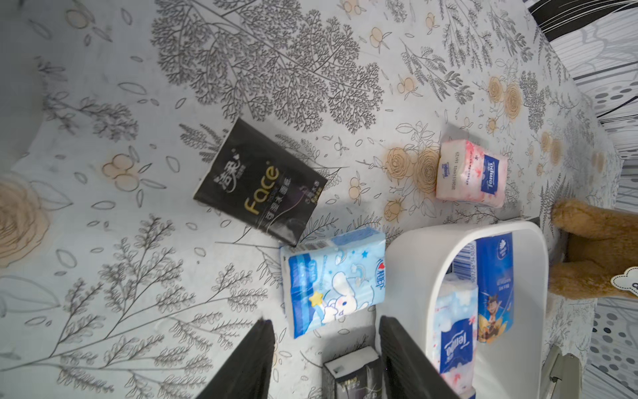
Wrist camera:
Would the black packet seen at column 258, row 183 take up less of the picture if it were relocated to the pink-white packet seen at column 469, row 176's position? -> yes
Suppose the black packet seen at column 258, row 183 gets packed so it sits right over the pink-white packet seen at column 469, row 176. In the photo, does the black packet seen at column 258, row 183 move right or left? -> right
If you pan a magnifier upward starting at the photo's bottom edge, which of the black packet seen at column 258, row 183 or the light blue packet seen at column 331, row 279 does it pass over first? -> the light blue packet
With only the camera's flash lighting them and equally reflective surfaces, which should I tell someone will look dimmer, the pink-white packet seen at column 469, row 176 or the black packet seen at column 258, row 183? -> the pink-white packet
